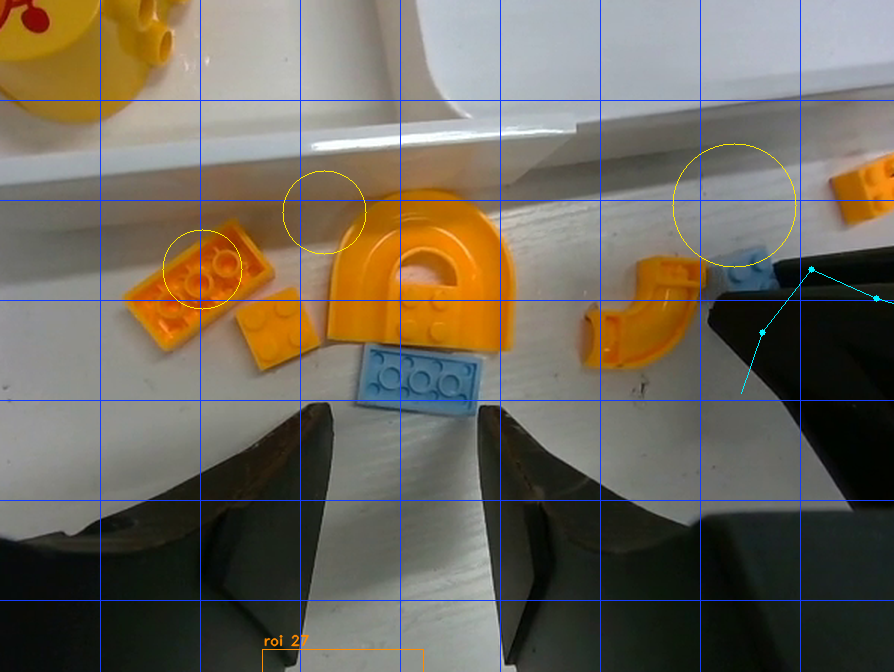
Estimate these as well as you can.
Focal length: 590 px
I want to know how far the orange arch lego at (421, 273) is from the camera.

roughly 15.4 centimeters

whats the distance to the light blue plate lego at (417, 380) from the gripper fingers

roughly 1.2 centimeters

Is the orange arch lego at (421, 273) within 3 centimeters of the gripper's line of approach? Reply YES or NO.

YES

